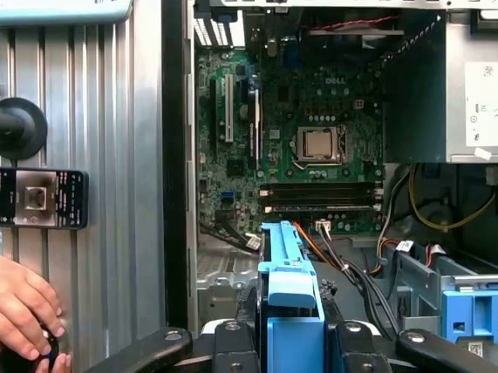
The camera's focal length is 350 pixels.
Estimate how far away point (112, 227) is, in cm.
46.7
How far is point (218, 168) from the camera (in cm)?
45.1
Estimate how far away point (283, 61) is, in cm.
44.7
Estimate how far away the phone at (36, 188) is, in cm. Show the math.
Physical size ≈ 7.8 cm
Endpoints: (36, 226), (37, 168)
Size in the image = √((37 - 36)² + (226 - 168)²) = 58 px
Distance from the camera = focal length · physical size / size in the image = 350 · 7.8 / 58 = 47.1 cm
